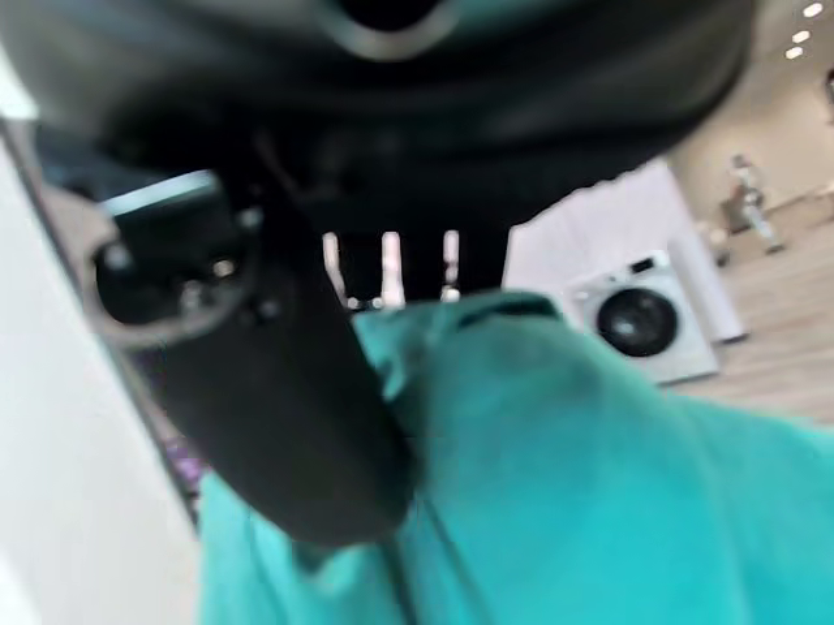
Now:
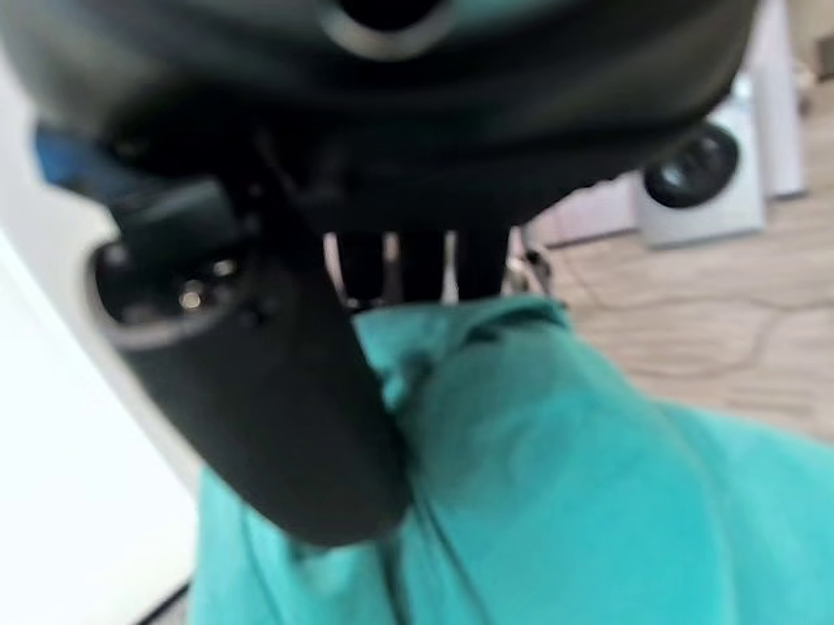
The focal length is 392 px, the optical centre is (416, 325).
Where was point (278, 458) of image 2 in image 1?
on the gripper
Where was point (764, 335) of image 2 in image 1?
hidden
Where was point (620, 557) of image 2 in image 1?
out of view
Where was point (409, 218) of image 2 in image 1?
on the gripper
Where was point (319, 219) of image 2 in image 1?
on the gripper
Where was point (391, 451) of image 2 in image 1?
on the gripper
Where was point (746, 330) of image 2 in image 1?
hidden
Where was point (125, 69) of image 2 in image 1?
on the gripper
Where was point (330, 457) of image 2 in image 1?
on the gripper
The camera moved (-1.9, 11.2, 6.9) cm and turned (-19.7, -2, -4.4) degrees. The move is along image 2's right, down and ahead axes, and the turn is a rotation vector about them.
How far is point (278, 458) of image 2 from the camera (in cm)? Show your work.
In image 1: it moves with the camera, so can't triangulate
Depth ≈ 6.1 cm
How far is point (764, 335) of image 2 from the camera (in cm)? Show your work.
In image 1: hidden, so can't triangulate
Depth ≈ 105.2 cm
